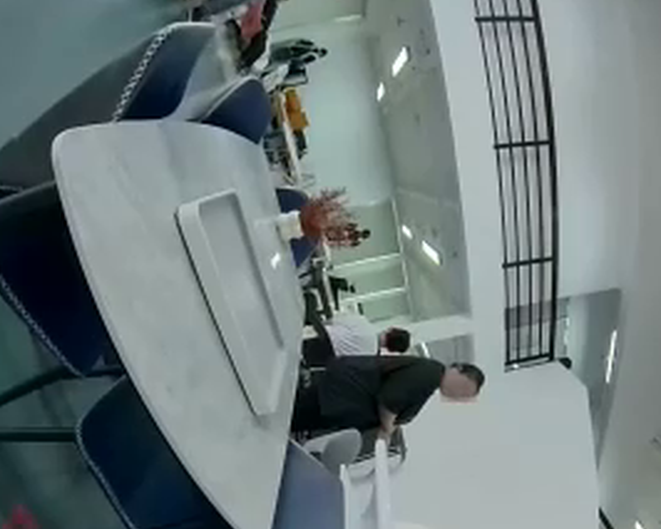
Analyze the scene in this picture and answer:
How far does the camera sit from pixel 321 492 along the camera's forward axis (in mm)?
814

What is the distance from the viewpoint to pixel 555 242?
4268mm

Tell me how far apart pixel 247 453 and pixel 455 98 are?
4.453 metres

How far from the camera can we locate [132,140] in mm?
457

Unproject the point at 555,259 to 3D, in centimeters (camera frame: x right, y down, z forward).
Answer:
(278.6, -17.6, 431.6)

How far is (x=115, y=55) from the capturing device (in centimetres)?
43.1

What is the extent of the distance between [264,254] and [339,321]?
171.4cm

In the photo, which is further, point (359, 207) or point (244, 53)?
point (359, 207)

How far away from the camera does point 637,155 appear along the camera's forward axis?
3.904 metres

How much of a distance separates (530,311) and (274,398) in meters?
4.800

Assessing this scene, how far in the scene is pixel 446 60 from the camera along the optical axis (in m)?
4.039

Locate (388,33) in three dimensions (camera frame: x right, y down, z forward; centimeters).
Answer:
(77.5, -341.6, 535.7)

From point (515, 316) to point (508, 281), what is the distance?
0.512m

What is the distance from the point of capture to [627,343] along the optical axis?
425.9 centimetres

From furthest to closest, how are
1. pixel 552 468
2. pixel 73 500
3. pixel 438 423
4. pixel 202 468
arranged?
pixel 438 423, pixel 552 468, pixel 73 500, pixel 202 468

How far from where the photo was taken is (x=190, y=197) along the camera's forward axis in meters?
0.601

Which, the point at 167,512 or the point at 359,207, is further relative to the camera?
the point at 359,207

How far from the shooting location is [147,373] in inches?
14.08

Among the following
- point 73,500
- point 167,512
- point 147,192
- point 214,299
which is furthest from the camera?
point 73,500

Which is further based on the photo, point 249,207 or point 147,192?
point 249,207

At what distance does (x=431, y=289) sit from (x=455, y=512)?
11.579ft

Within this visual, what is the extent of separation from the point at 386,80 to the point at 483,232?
9.972 ft

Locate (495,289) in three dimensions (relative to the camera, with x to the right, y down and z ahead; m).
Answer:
(2.062, 0.248, 4.483)
